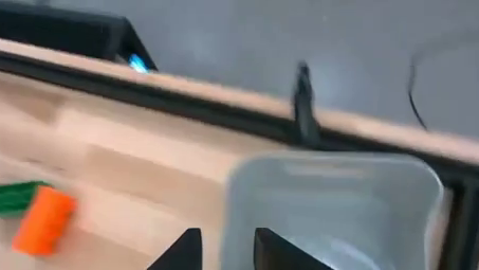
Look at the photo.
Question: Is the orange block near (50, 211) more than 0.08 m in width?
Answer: nope

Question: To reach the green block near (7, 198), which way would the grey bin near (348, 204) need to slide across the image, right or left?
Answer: left

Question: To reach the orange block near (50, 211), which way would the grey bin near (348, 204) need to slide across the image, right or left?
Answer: left

